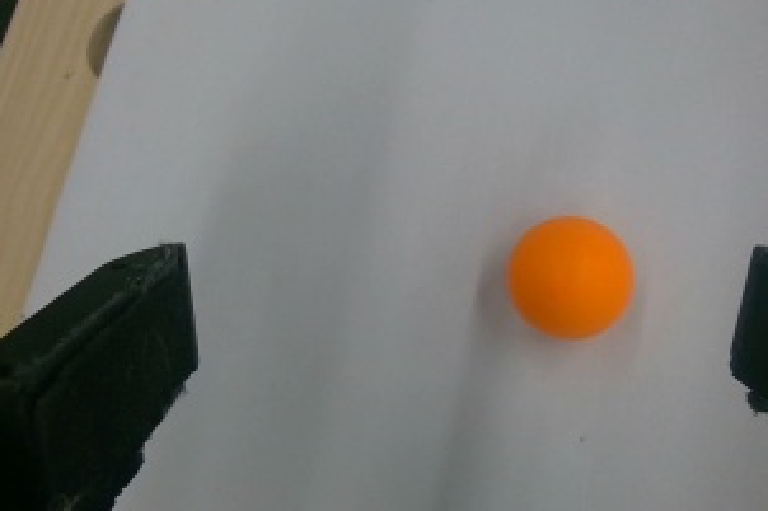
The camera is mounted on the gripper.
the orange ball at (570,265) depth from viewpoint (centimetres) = 16.9
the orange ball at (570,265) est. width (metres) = 0.038
